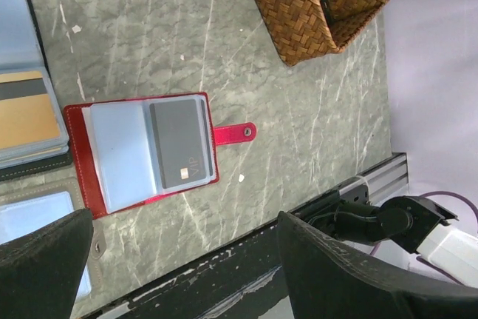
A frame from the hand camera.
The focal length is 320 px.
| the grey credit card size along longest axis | 9 cm |
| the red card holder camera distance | 37 cm |
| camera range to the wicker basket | 37 cm |
